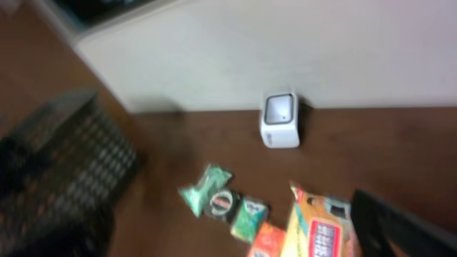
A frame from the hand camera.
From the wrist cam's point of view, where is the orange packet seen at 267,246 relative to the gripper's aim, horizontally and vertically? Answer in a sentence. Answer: Move 69mm right and 279mm down.
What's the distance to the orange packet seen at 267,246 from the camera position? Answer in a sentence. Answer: I'd estimate 395mm.
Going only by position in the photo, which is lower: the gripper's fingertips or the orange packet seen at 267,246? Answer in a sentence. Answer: The orange packet seen at 267,246 is lower in the photo.
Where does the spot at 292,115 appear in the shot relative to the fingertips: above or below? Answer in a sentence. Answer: The spot at 292,115 appears above the fingertips in the shot.
